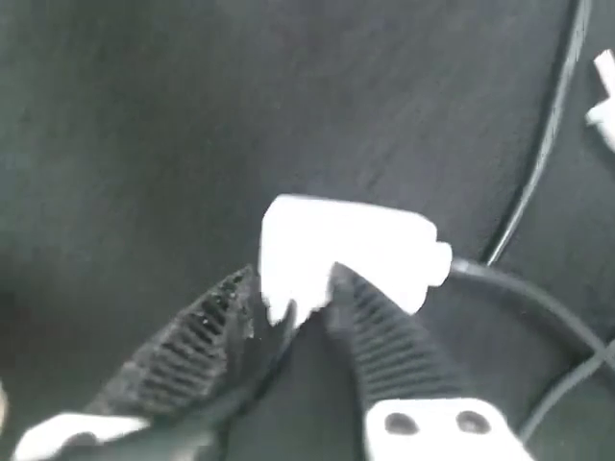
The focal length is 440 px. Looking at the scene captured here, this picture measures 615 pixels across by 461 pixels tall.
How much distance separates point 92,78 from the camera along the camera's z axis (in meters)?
0.132

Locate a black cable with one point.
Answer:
(524, 293)

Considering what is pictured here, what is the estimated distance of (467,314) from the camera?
142mm

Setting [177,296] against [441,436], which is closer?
[441,436]

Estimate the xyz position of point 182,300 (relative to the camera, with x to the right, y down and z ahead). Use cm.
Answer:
(-3.8, 2.4, 14.0)

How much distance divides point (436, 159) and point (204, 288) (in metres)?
0.084

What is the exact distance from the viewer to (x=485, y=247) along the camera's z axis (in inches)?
5.51

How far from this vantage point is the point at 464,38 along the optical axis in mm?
133

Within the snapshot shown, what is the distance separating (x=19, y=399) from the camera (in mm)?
143

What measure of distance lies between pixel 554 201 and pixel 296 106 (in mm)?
87

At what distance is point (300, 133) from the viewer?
135mm

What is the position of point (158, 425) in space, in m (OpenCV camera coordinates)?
(-0.025, 0.035, 0.076)

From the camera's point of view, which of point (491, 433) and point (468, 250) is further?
point (468, 250)

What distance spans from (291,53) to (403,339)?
8.9 cm

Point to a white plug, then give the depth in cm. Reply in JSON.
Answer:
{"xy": [370, 245], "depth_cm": 12.3}

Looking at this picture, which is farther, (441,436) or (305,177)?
(305,177)

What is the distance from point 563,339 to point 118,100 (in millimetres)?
161

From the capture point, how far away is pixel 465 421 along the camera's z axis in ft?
0.255

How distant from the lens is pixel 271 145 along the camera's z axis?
13.5 centimetres
